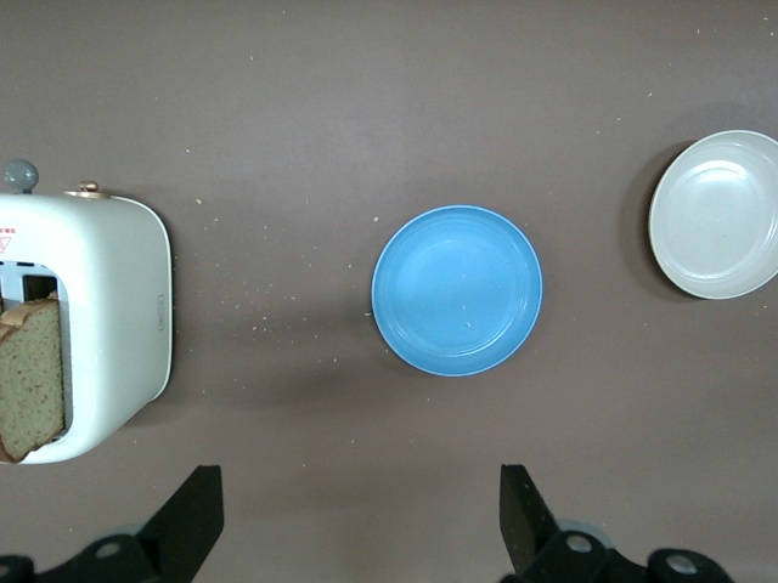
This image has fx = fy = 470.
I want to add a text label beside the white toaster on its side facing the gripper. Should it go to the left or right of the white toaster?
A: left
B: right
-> B
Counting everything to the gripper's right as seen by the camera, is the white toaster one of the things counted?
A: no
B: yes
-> A
